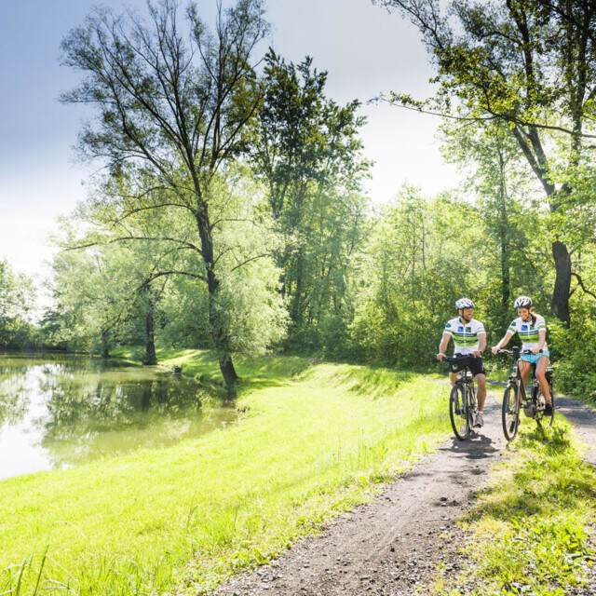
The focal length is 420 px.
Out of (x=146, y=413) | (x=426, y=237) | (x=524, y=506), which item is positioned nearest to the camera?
(x=524, y=506)

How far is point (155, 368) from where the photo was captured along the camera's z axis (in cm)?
3803

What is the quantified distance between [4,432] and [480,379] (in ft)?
56.1

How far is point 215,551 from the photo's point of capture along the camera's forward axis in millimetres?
4637

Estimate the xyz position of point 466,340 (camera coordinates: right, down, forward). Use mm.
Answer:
(3209, 809, 8070)

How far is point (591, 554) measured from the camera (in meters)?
3.86

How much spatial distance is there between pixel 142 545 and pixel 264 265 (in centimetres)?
2081

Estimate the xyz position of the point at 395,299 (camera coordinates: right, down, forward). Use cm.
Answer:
(599, 9, 2602)

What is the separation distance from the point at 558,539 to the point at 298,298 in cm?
3461

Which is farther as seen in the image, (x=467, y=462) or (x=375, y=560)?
(x=467, y=462)

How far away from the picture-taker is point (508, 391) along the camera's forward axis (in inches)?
298

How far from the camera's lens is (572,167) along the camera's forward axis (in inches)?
560

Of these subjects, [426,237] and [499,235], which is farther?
[426,237]

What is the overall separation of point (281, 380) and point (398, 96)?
18.1 metres

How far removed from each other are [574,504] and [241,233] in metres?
20.9

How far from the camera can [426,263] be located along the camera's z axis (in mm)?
28766

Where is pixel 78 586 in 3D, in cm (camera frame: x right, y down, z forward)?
(-209, 275, 404)

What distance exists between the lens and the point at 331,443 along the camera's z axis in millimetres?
11234

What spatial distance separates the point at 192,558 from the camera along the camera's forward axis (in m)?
4.61

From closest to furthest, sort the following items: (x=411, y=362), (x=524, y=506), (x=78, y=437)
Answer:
1. (x=524, y=506)
2. (x=78, y=437)
3. (x=411, y=362)

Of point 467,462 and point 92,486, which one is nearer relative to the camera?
point 467,462

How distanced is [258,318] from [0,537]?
1698 cm

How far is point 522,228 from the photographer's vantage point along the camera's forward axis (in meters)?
20.3
